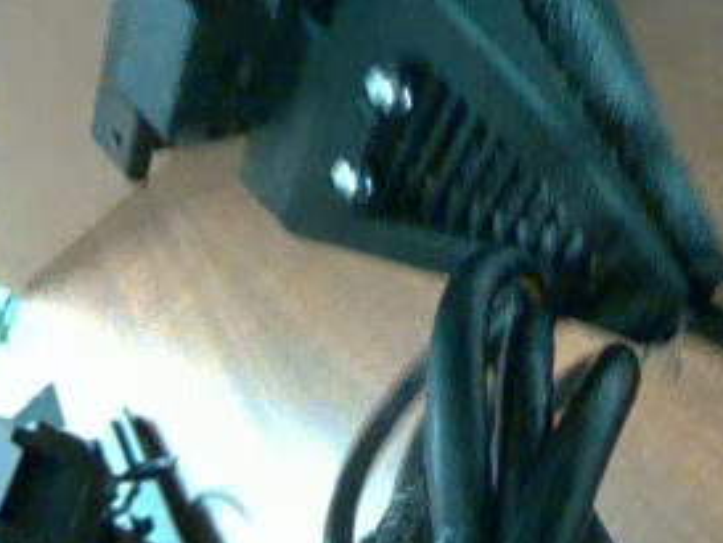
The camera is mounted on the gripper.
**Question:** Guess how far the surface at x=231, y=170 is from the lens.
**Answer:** 929 mm.

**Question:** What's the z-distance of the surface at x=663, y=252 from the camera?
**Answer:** 137 mm.

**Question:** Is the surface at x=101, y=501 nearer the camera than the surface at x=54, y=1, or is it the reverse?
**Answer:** The surface at x=101, y=501.

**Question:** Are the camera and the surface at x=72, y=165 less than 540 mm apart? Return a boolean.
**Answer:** False

